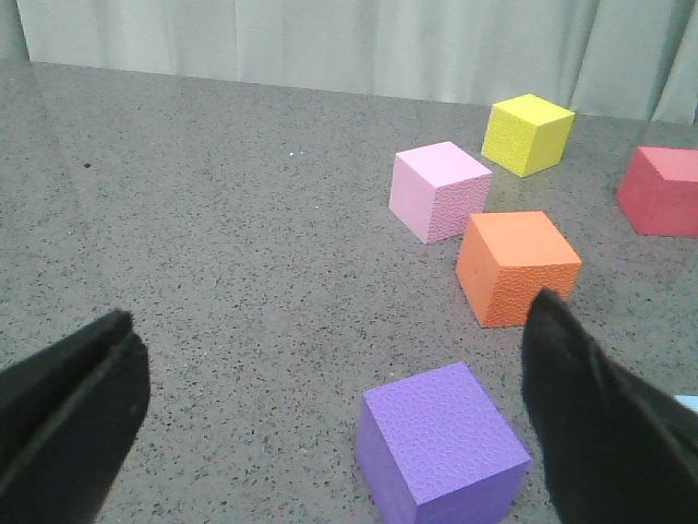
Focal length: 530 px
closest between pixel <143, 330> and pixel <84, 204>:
pixel <143, 330>
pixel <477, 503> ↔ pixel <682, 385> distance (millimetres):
198
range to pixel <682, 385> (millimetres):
361
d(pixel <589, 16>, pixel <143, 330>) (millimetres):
605
